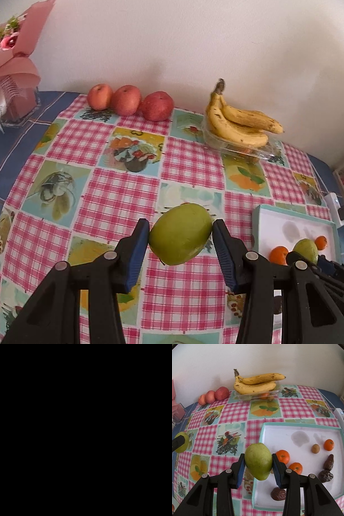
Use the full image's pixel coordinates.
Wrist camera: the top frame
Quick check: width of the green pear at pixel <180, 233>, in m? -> 0.05 metres
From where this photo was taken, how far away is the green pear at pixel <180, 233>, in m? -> 0.11 metres
